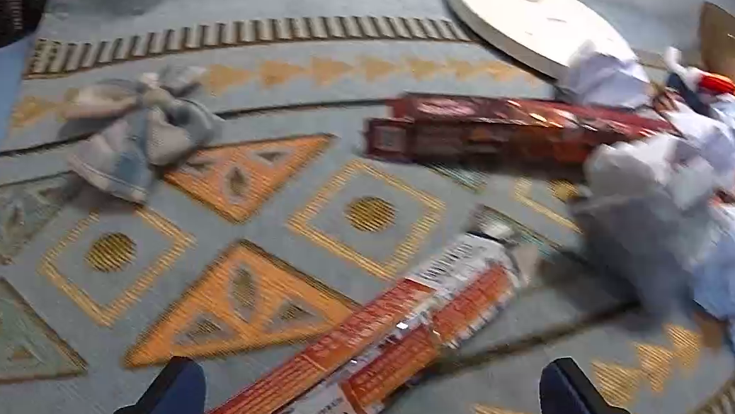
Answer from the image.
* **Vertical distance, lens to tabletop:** 13 centimeters
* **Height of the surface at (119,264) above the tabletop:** 0 centimeters
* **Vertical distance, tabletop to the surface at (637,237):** 3 centimeters
